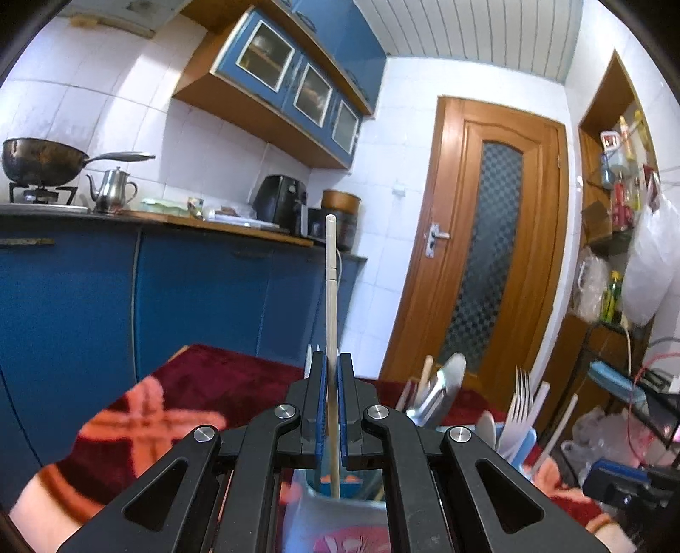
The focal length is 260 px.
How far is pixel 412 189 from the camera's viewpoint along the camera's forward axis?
54.10 inches

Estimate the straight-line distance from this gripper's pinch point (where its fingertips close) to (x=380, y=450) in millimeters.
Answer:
66

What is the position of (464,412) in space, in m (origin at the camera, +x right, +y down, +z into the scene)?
(0.214, 0.199, 0.361)

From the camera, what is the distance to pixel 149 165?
0.749m

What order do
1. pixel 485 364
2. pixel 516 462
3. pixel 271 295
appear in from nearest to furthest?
pixel 516 462 < pixel 271 295 < pixel 485 364

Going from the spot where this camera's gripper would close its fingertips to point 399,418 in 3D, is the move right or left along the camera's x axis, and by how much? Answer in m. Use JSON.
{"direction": "right", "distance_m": 0.021}

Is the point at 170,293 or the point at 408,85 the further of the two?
the point at 408,85

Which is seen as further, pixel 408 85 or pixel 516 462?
pixel 408 85

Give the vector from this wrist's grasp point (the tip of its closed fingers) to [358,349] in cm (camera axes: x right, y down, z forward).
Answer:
(14.5, 31.6, 143.9)

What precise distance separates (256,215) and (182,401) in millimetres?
998

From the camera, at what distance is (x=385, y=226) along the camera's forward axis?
4.793ft

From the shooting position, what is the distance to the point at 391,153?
1412mm

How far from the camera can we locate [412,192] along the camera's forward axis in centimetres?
137.7

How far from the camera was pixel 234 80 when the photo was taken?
0.646m

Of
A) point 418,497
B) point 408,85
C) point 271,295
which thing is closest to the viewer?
point 418,497

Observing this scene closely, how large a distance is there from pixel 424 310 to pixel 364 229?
58.8 centimetres

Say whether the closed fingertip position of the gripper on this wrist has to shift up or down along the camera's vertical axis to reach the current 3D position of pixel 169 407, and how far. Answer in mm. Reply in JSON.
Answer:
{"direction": "down", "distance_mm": 93}

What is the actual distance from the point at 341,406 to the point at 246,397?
0.257 meters

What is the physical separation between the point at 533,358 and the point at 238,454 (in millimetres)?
1531

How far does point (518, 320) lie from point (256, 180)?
5.165ft

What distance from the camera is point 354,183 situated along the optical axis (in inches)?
60.39

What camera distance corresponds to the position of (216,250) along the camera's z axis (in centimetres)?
63.4

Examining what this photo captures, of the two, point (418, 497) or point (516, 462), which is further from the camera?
point (516, 462)

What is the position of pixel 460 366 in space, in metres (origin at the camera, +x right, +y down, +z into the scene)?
(0.079, 0.047, 0.147)

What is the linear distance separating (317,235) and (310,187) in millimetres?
524

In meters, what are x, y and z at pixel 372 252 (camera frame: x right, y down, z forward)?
(0.224, -0.225, 1.502)

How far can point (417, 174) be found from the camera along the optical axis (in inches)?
53.24
